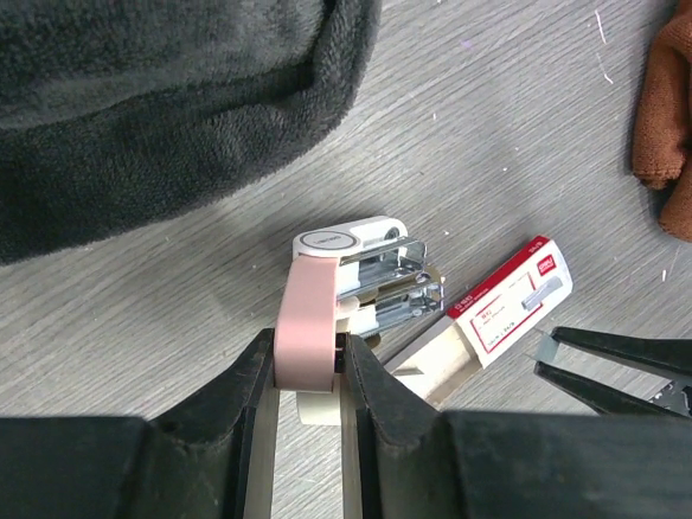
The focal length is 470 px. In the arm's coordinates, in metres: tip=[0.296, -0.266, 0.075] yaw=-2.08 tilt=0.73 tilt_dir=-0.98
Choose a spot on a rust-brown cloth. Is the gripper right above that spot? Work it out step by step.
Rust-brown cloth: pixel (661, 129)
Going straight down, the gripper lands at: (255, 293)
Error right in the picture ~ 0.220 m
Error up in the picture ~ 0.078 m
Picture right, in the arm's axes = (cos(yaw), sin(yaw)) = (cos(-2.08), sin(-2.08)) = (-0.487, -0.873)
Picture up, in the arm's axes = (-sin(yaw), cos(yaw)) = (0.873, -0.487)
Move = error right * picture right + error up * picture up = 0.220 * (-0.487, -0.873) + 0.078 * (0.873, -0.487) = (-0.039, -0.230) m
Goal = tip + move = (0.296, -0.266) + (-0.039, -0.230) = (0.257, -0.496) m
Distance to move = sqrt((-0.039)**2 + (-0.230)**2) = 0.233 m
Lined up (within 0.02 m)? 0.233 >= 0.02, so no
